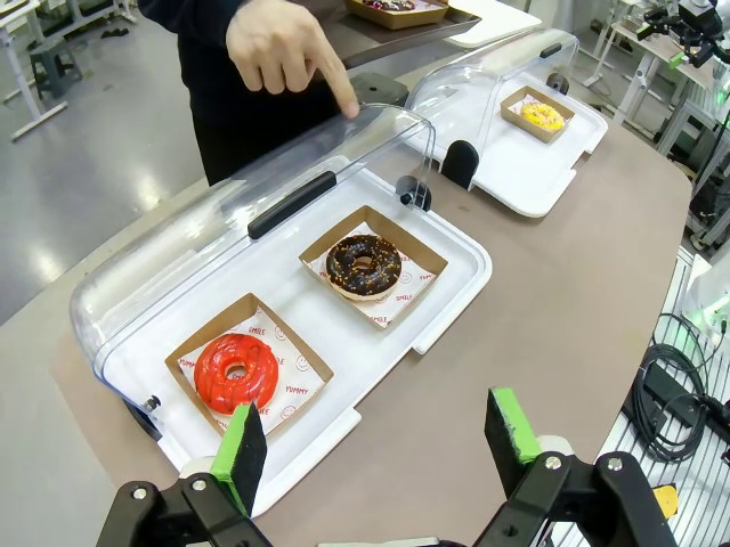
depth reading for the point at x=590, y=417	45 cm
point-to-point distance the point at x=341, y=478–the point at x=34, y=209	219 cm
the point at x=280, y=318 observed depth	45 cm
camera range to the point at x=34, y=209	165 cm
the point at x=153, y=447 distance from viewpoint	39 cm
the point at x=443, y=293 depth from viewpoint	52 cm
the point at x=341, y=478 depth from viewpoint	40 cm
